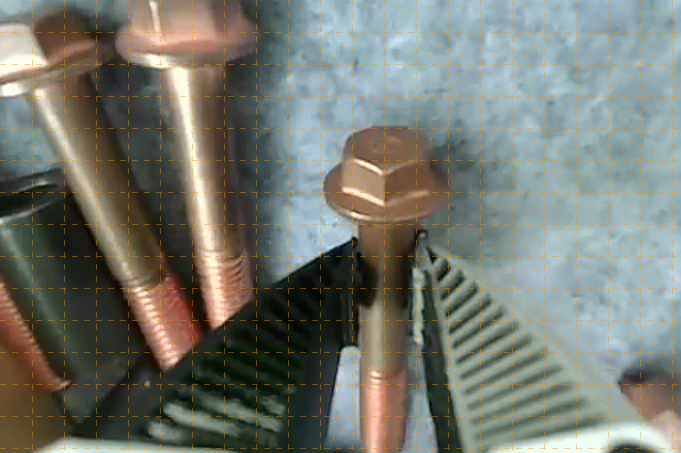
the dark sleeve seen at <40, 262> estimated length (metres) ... 0.04
